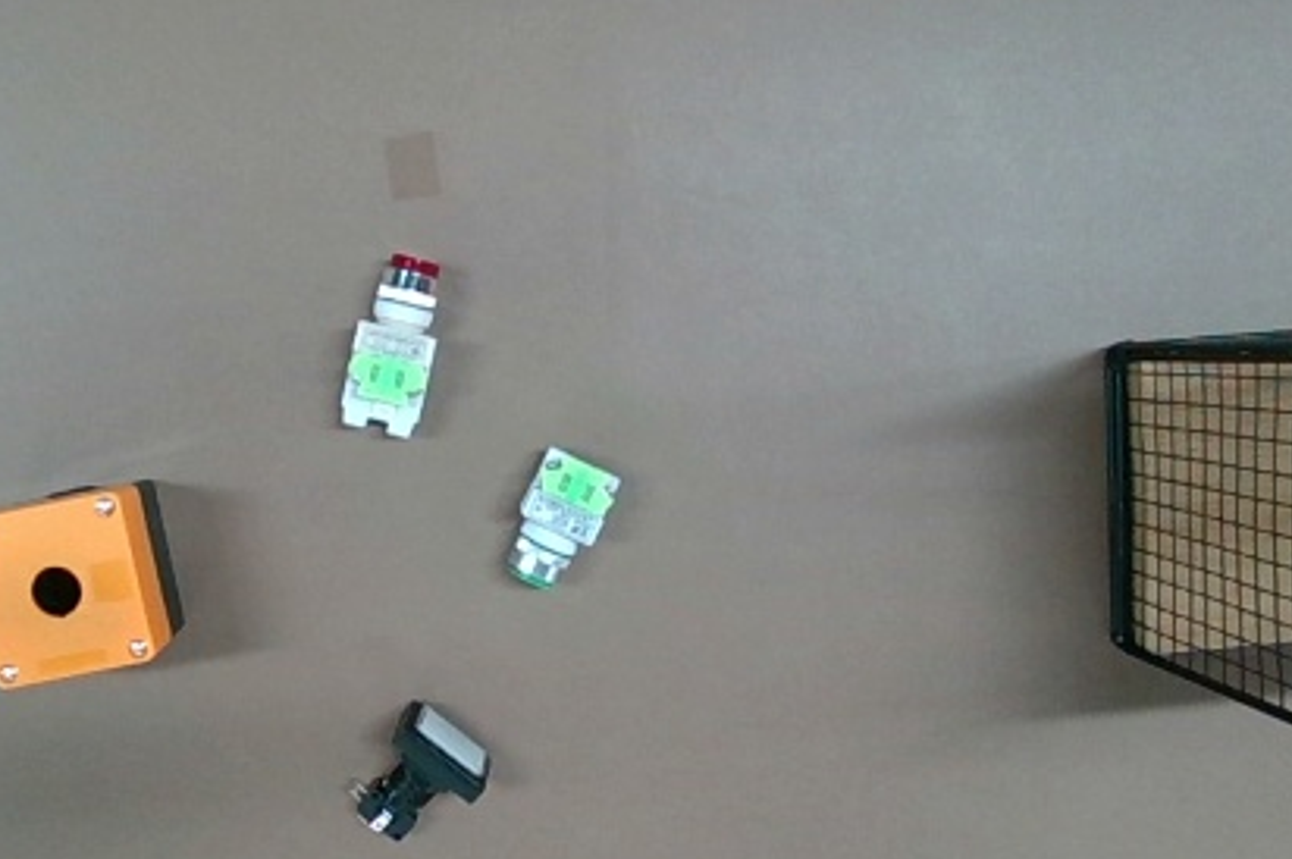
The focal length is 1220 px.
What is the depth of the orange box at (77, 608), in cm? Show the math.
Actual size ≈ 7.8 cm
Opposite edges: (53, 497), (92, 672)
Apparent size = √((92 − 53)² + (672 − 497)²) = 179 px
Distance from the camera = focal length × actual size ÷ apparent size = 1220 × 7.8 ÷ 179 = 53.2 cm
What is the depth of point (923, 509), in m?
0.614
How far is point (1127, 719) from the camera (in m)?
0.633
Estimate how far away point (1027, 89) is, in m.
0.594
